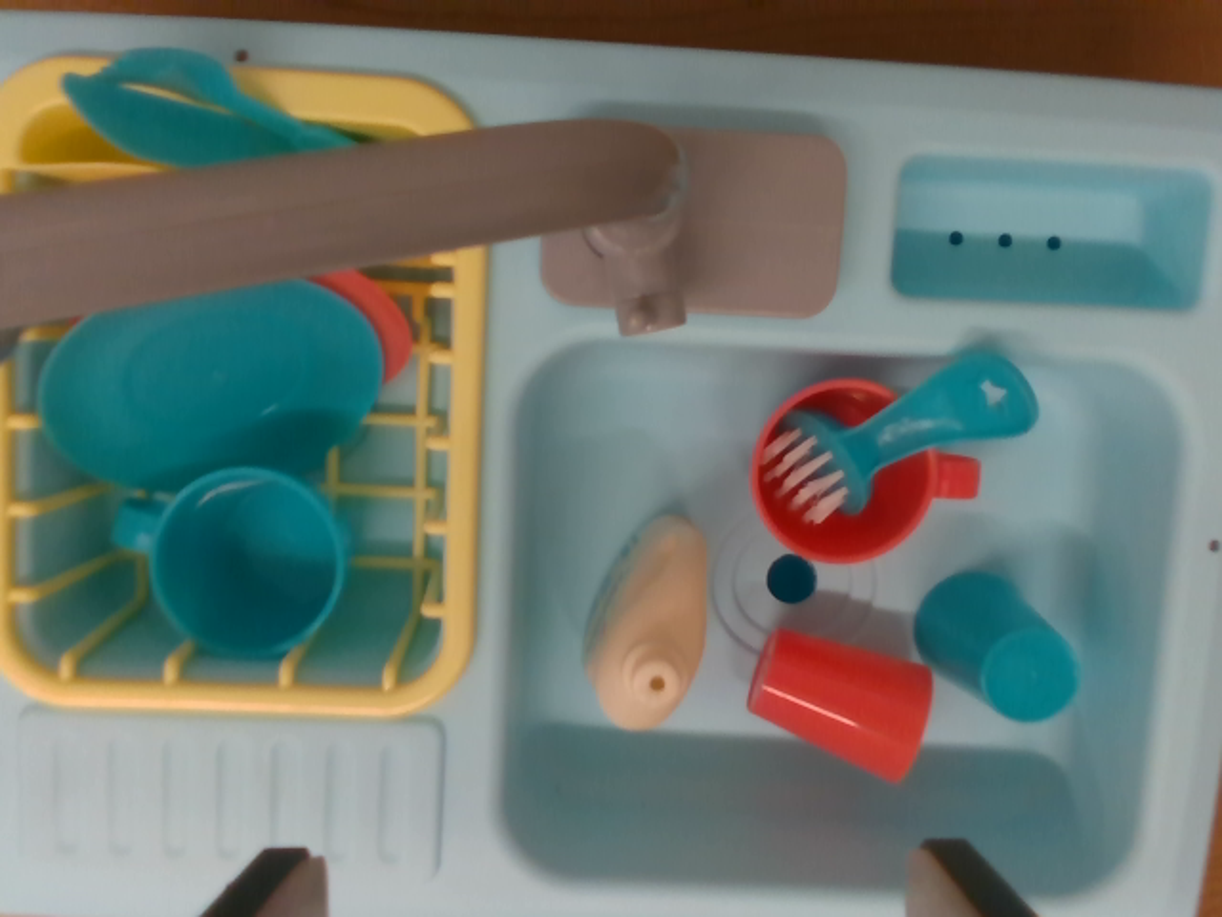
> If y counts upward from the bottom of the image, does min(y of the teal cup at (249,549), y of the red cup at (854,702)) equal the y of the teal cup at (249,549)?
no
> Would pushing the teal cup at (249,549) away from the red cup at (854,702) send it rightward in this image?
no
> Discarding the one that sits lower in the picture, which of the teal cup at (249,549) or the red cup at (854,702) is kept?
the teal cup
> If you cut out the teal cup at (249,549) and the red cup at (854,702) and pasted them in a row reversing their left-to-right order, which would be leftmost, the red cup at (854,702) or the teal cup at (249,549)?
the red cup
